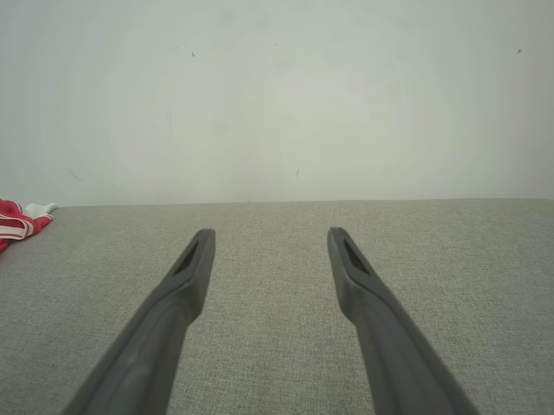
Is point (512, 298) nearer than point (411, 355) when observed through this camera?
No

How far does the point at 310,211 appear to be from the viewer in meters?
0.403

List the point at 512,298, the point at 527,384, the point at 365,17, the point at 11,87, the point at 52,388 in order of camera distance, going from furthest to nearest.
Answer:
the point at 11,87 → the point at 365,17 → the point at 512,298 → the point at 52,388 → the point at 527,384

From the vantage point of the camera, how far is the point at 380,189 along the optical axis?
553mm

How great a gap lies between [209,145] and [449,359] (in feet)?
1.722

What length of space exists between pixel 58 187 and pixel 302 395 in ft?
2.597

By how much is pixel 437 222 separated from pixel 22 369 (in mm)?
431

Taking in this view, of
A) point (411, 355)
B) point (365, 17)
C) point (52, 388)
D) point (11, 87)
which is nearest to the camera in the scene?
point (411, 355)

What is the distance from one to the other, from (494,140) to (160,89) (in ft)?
2.035

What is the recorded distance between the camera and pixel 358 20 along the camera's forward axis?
0.444 metres

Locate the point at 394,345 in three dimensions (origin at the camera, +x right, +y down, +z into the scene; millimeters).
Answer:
(26, 31, 63)

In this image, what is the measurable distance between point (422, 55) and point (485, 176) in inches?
9.57

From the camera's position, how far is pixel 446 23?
1.385ft

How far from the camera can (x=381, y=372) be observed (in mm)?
61

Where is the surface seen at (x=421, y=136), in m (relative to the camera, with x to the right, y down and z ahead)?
(0.257, -0.126, 0.498)

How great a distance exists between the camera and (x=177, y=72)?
533 millimetres

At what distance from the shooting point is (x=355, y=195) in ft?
1.864

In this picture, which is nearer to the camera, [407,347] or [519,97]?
[407,347]

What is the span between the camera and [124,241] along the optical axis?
0.362 meters

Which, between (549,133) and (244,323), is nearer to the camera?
(244,323)

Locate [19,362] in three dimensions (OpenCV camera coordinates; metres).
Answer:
(-0.209, 0.126, 0.221)

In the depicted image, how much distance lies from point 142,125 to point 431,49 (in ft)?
1.824

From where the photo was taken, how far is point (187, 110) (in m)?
0.560
